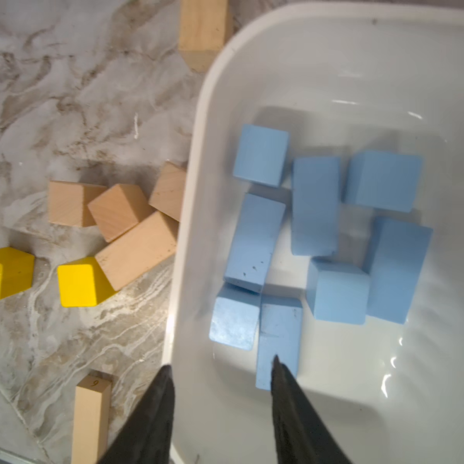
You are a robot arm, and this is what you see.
Question: For the gripper to line up with the blue block at [400, 240], what vertical move in the gripper frame is needed (millimeters)?
Answer: Target offset 11 mm up.

Question: Is the matte light-blue rectangular bar block at [261, 213] inside 40 mm of the manipulator's finger tips?
Answer: No.

Question: What's the fingertip-to-target distance if the target is the yellow cube at [1, 274] (millimeters)?
Answer: 206 mm in a straight line.

Question: Tell me the distance from the camera to the small matte light-blue block at [264, 142]. In millimeters, please.
Answer: The camera is 153 mm from the small matte light-blue block at [264, 142].

Question: Horizontal and vertical move so the jaws point at the small matte light-blue block at [264, 142] (millimeters)?
Answer: Move 22 mm right and 63 mm up.

Question: Along the direction of approach, how far does the blue block at [400, 240] lie ahead of the tips (millimeters)?
Answer: Approximately 80 mm.

Question: Operator check: the blue block at [400, 240] left or right of TCP?
Answer: Going by the photo, right.

